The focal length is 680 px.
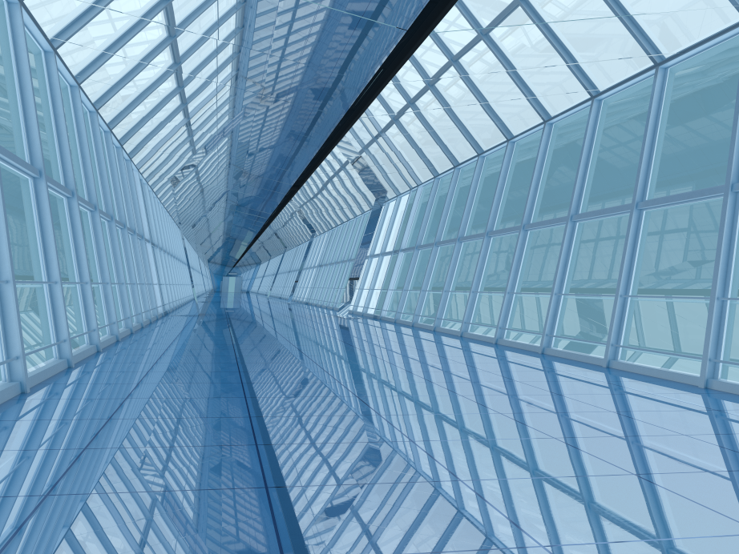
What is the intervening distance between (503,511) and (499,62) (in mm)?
6355

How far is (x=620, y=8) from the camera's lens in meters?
6.93

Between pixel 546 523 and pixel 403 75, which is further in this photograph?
pixel 403 75

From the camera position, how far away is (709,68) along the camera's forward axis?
143 ft

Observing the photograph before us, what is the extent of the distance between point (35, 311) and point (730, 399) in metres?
17.2

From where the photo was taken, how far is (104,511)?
11.1 feet

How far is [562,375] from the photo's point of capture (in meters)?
8.83

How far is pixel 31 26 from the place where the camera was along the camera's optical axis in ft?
30.2

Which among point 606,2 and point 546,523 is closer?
point 546,523

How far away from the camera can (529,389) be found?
7562mm

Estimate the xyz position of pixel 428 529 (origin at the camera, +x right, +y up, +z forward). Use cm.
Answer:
(25, -100, 323)

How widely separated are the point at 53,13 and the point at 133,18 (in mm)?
1336

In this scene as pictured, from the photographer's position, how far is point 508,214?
35304mm

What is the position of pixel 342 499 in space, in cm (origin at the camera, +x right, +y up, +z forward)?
(-12, -100, 362)

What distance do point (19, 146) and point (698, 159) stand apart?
1485 inches

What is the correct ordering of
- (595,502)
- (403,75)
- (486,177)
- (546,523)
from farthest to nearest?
(486,177), (403,75), (595,502), (546,523)

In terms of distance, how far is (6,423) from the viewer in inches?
206

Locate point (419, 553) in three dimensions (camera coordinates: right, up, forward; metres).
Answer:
(0.19, -1.00, 2.96)

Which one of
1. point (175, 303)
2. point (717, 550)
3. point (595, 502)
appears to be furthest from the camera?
point (175, 303)

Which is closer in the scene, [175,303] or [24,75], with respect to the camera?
[24,75]

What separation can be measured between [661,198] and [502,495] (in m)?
7.09

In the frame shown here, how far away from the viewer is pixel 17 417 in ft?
17.9

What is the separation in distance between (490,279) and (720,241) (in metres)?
25.6
